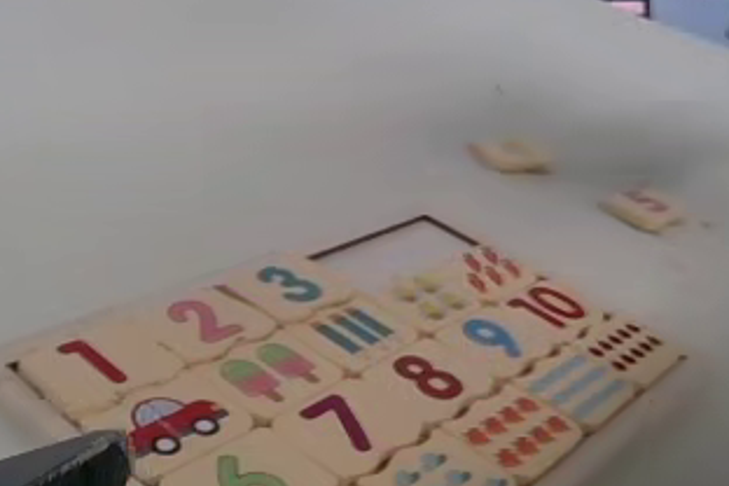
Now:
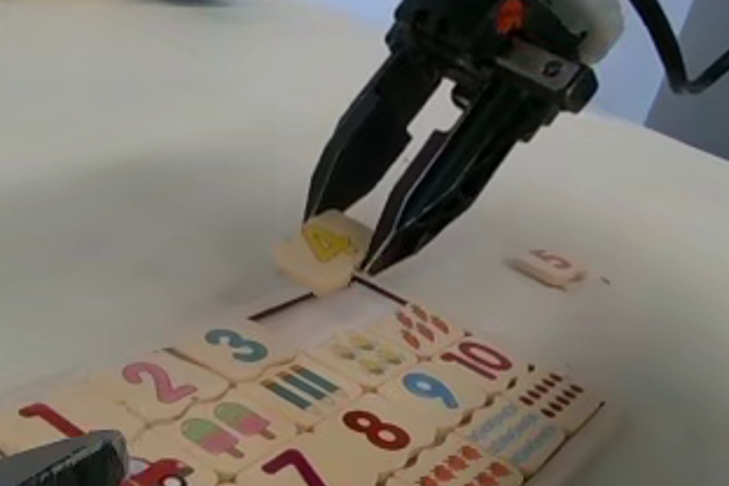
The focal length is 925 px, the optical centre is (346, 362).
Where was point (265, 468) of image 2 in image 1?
[303, 413]
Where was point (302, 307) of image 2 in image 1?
[365, 247]
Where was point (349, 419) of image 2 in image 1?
[400, 365]
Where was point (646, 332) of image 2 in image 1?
out of view
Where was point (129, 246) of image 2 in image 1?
[193, 182]
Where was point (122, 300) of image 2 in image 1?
[179, 237]
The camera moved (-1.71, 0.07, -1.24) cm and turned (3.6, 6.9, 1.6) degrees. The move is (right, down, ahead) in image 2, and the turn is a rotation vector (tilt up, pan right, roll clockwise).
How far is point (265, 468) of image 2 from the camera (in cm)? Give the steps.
Same point in image 1: (303, 413)
Lens distortion: small
With the camera's turn undone = (303, 413) rotated by (-3.6, -6.9, -1.6) degrees = (192, 475)
Parallax in x = 192 - 265 = -73 px
Pixels from centre = 192 - 346 = -154 px
Depth = (focal length · move right - pixels from centre · move ahead) / parallax = (925 · (-1.71) - (-154) · (-1.24)) / (-73) = (-1581.75 - 190.96) / (-73) = -1772.71 / (-73) = 24.3 cm
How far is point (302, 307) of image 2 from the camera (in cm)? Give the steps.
Same point in image 1: (365, 247)
Lens distortion: small
With the camera's turn undone = (365, 247) rotated by (-3.6, -6.9, -1.6) degrees = (251, 306)
Parallax in x = 251 - 302 = -51 px
Pixels from centre = 251 - 346 = -95 px
Depth = (focal length · move right - pixels from centre · move ahead) / parallax = (925 · (-1.71) - (-95) · (-1.24)) / (-51) = (-1581.75 - 117.8) / (-51) = -1699.55 / (-51) = 33.3 cm
